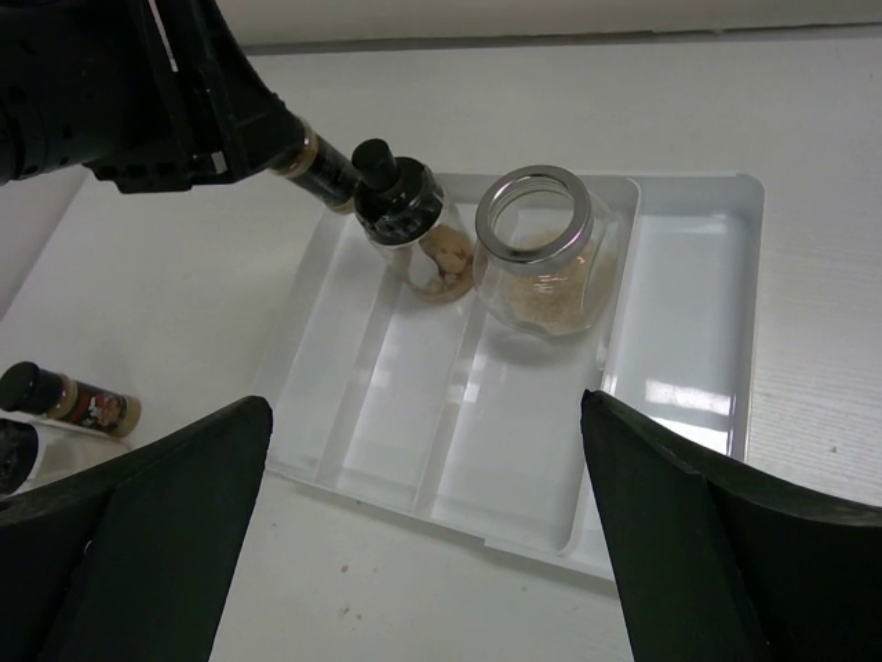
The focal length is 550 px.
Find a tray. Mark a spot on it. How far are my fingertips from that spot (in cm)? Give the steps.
Where the fingertips would meet: pixel (424, 405), depth ≈ 14.9 cm
Tray: pixel (421, 410), depth ≈ 41.0 cm
Ahead = object depth − fingertip depth = 41.0 − 14.9 = 26.1 cm
Right of the fingertips ≈ -1.2 cm
Down from the fingertips ≈ 3.7 cm
Straight-line distance = √(ahead² + right² + down²) = √(26.1² + (-1.2)² + 3.7²) = 26.4 cm
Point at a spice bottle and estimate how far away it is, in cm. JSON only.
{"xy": [37, 392], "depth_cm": 41.6}
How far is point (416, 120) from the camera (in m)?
0.531
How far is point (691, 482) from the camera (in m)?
0.084
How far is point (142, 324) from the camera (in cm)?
54.6
